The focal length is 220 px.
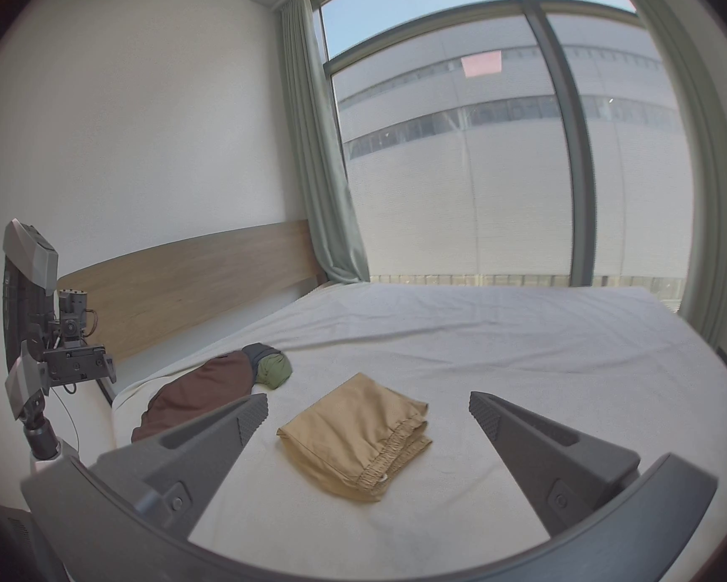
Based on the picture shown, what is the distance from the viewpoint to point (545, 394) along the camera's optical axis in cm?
36.3

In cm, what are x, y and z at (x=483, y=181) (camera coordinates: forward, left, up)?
(102.7, -66.3, 60.4)

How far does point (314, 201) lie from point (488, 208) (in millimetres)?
1064

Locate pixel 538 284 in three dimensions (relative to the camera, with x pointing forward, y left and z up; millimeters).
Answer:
(1033, -1002, 36)

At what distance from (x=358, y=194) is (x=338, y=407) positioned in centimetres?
132.9

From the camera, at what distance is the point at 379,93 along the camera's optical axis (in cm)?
110.8

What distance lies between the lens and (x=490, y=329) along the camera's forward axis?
66.7 cm

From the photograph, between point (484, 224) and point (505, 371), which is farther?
point (484, 224)

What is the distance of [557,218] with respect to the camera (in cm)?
88.3

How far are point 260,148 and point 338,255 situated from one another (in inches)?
34.74

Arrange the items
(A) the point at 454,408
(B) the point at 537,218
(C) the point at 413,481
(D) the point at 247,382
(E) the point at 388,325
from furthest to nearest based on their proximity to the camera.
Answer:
(B) the point at 537,218 → (E) the point at 388,325 → (D) the point at 247,382 → (A) the point at 454,408 → (C) the point at 413,481

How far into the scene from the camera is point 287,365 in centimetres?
63.1

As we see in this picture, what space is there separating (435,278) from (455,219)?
384 mm

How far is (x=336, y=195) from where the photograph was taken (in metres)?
1.297

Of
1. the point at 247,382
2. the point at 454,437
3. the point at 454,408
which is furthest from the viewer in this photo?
the point at 247,382

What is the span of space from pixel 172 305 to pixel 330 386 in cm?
80.4

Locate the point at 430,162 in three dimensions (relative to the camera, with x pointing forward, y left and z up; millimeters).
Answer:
(1131, -395, 755)

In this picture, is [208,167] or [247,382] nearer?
[247,382]

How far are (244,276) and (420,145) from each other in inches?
49.62

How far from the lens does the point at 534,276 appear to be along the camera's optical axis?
1036mm

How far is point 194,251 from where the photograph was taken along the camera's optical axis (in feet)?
2.817

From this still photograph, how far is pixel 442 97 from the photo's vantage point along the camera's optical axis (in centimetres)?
95.4

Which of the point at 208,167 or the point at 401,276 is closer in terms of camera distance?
the point at 208,167
